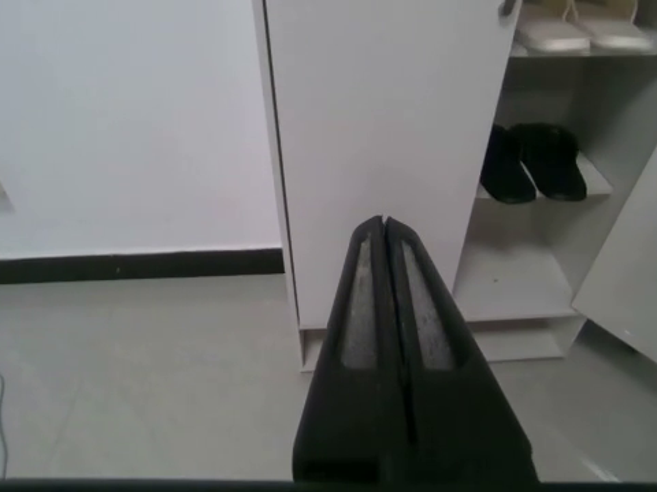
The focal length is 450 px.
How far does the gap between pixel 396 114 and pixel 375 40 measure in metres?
0.081

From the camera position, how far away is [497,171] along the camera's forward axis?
674mm

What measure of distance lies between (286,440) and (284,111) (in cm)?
54.7

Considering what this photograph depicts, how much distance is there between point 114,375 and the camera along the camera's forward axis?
846 mm

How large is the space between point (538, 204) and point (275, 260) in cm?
55.9

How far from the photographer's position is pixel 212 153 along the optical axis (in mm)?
818

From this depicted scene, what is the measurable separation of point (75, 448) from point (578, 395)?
0.882m

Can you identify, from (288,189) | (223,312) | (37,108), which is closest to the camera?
(288,189)

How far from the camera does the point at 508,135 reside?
0.740 meters

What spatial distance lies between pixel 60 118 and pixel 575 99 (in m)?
0.870

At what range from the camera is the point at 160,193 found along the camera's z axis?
0.872 meters

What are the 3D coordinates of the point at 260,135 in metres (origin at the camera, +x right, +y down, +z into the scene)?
(-0.118, -0.192, 0.791)

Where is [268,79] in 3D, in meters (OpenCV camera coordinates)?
(-0.058, -0.161, 0.439)

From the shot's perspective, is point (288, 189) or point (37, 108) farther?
point (37, 108)

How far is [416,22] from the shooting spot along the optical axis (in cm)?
42.1

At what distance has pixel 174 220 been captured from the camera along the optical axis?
917mm

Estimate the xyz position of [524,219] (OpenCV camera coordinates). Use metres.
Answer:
(0.411, -0.056, 0.926)

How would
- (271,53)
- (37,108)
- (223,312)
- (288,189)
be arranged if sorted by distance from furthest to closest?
(223,312) > (37,108) > (288,189) > (271,53)

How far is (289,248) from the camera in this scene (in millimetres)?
592

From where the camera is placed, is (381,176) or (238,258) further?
(238,258)

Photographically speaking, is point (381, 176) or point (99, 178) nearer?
point (381, 176)

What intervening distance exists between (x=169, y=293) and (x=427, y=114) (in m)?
0.710

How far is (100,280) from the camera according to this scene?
0.999m
